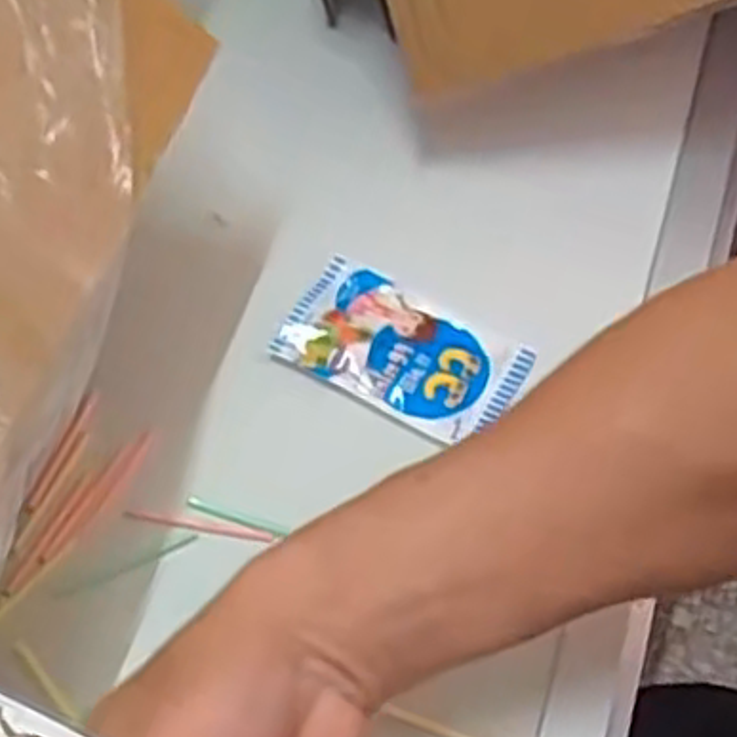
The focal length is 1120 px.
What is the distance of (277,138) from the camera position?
633 mm

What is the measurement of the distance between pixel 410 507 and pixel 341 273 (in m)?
0.217

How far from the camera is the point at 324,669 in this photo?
31.5cm

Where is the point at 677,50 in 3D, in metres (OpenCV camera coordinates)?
(0.137, -0.142, 0.546)

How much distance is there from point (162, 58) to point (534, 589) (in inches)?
9.14

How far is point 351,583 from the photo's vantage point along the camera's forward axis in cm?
32.4

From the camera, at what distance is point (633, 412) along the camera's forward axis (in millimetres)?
338

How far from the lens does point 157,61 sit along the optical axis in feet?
1.361

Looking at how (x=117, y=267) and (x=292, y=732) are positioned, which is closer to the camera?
(x=292, y=732)

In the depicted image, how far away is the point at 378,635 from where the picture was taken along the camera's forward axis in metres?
0.322

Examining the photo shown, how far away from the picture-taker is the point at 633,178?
0.589m

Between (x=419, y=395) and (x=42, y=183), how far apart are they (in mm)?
195

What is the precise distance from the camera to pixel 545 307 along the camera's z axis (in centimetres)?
63.6

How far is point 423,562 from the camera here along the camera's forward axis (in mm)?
328

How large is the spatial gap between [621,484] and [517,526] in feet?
0.109

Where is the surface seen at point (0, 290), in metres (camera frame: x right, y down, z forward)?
(-0.113, -0.024, 0.337)

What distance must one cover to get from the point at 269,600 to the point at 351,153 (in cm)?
34.7

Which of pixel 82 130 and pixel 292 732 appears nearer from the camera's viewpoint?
pixel 292 732

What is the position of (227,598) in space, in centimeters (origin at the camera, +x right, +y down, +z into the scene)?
(-4.1, 6.7, 31.7)

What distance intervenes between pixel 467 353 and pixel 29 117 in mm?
223
